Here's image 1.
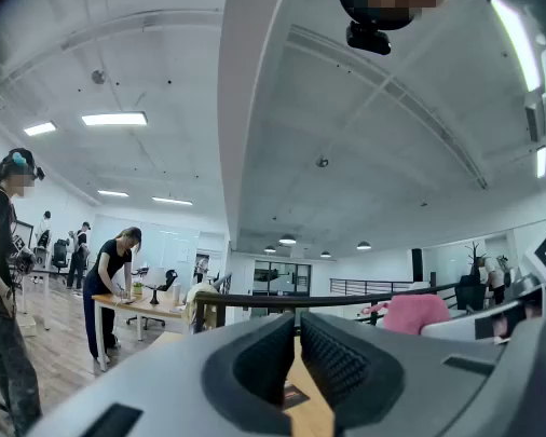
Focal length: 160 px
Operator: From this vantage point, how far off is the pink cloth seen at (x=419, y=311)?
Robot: Roughly 0.11 m from the viewpoint.
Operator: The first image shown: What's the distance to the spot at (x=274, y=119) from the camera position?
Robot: About 2.50 m.
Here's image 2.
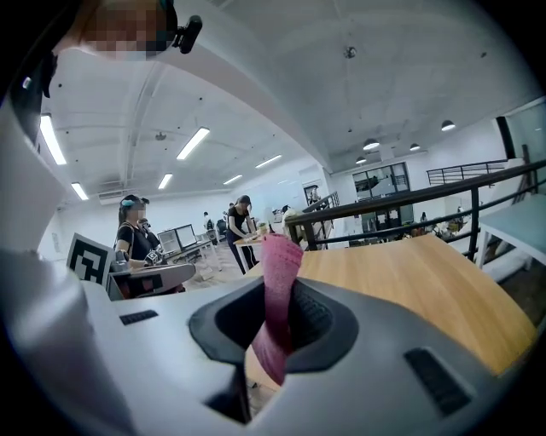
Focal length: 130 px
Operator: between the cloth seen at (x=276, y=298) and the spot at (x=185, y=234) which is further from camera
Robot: The spot at (x=185, y=234) is further away.
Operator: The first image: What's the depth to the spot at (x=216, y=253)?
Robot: It's about 5.33 m away.
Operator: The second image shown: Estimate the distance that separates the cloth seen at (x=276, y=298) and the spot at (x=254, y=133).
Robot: About 4.46 m apart.
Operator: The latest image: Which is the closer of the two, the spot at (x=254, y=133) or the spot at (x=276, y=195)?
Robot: The spot at (x=254, y=133) is the nearer one.
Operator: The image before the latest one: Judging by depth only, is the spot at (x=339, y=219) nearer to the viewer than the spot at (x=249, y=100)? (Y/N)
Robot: N
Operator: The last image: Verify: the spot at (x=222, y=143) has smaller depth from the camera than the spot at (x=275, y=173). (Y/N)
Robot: Y
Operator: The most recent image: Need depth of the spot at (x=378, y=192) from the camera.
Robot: I'd estimate 5.20 m.
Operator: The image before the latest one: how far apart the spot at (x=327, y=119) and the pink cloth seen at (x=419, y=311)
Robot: The distance is about 2.86 m.
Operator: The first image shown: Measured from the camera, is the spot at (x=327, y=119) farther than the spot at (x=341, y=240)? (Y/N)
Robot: N
